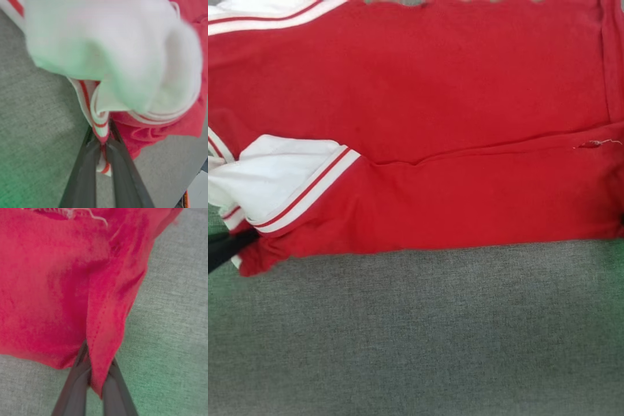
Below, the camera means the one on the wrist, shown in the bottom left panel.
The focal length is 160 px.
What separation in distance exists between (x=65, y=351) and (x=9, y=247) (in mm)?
70

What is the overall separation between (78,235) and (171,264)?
0.189 ft

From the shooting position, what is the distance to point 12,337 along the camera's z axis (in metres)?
0.088

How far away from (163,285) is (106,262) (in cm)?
3.8

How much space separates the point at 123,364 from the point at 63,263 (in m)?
0.069

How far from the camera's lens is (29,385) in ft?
0.313

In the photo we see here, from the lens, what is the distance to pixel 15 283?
0.087 metres

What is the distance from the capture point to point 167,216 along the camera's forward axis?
9.3cm

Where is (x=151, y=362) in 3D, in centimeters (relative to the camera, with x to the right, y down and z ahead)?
(2.9, 3.1, 9.8)

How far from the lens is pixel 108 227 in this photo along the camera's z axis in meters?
0.087

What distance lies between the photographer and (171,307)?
9.7 centimetres

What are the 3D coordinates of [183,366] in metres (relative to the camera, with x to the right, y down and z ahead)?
(0.049, 0.034, 0.099)

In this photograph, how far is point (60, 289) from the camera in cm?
8.7

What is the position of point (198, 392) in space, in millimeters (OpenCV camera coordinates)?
(60, 51, 100)

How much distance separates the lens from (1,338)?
0.088 metres

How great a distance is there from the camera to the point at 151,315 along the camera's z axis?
0.096 metres

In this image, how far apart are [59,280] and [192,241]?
0.276ft

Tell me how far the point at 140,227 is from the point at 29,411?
13.2cm
